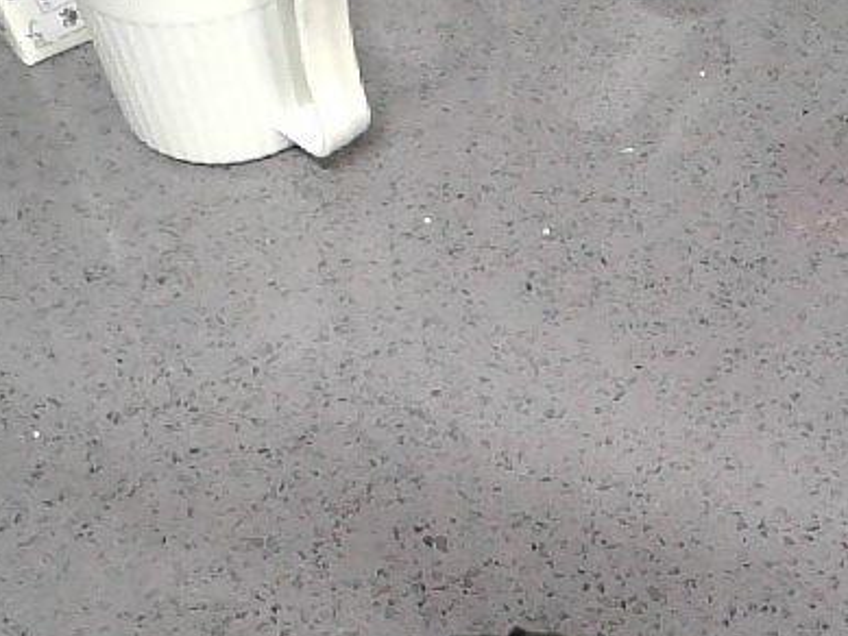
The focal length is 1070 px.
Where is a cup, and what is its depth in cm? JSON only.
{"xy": [229, 62], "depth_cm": 33.3}
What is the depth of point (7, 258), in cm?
33.5
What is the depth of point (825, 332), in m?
0.31
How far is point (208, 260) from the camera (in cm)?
33.4
